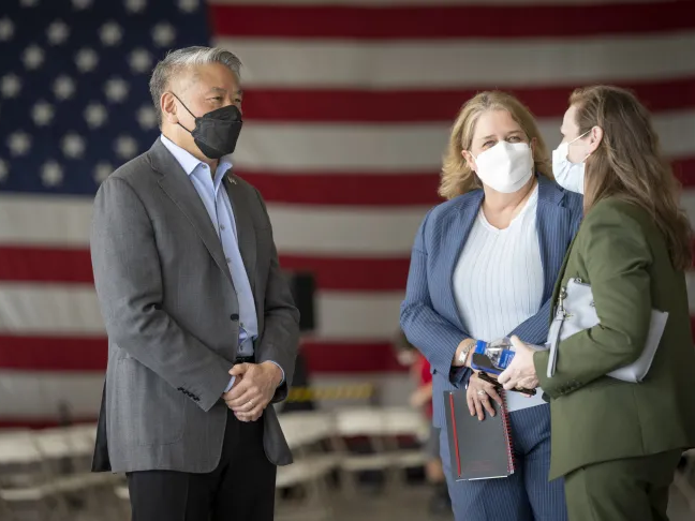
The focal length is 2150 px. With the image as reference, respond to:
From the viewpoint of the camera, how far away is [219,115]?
5443 mm

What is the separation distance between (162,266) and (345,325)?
11.2m

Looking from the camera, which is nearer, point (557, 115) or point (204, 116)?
point (204, 116)

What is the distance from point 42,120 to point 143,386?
10794mm

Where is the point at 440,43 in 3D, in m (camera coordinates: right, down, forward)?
(0.70, -1.64, 16.20)

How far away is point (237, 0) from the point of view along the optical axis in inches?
629

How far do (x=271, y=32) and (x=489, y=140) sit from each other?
406 inches

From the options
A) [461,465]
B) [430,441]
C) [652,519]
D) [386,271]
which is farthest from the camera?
[386,271]

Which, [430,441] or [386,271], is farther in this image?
[386,271]

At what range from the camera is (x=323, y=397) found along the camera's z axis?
54.0 feet

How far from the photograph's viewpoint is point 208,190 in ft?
18.1

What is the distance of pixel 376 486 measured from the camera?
16.2m

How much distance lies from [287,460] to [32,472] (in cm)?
1129

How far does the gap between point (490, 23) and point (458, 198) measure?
1042 centimetres

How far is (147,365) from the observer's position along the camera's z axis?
16.6 ft

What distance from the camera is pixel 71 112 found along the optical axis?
1574 centimetres

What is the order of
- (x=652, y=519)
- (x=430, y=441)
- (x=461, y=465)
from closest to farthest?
(x=652, y=519) → (x=461, y=465) → (x=430, y=441)

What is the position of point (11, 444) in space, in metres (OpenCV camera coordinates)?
(-2.02, 1.10, 12.92)

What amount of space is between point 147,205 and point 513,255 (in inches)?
39.5

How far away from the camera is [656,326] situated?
461cm

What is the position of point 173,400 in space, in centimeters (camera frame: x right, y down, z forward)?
(-42, 33, 514)

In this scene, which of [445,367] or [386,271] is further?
[386,271]

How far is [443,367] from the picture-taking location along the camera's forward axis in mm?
5612
